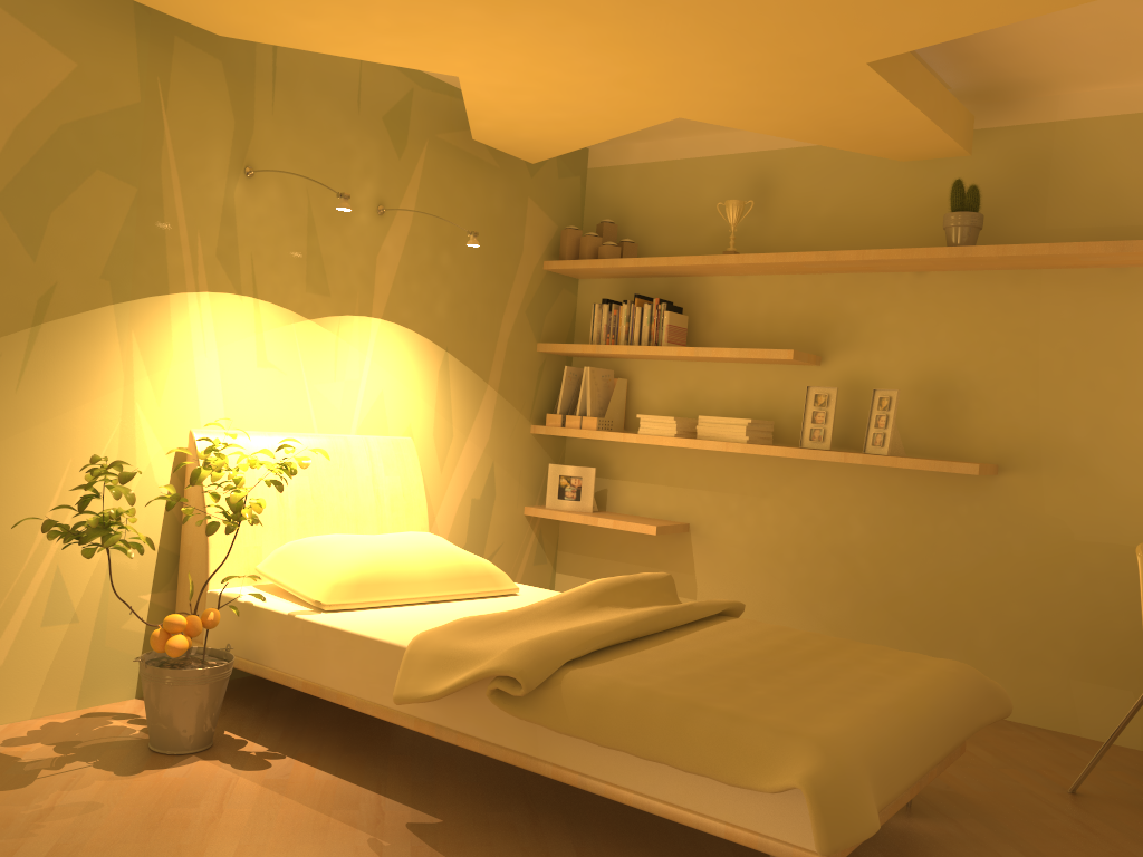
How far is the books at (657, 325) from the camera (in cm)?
457.4
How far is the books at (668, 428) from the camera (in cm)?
454.0
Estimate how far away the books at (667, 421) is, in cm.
454.2
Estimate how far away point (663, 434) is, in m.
4.53
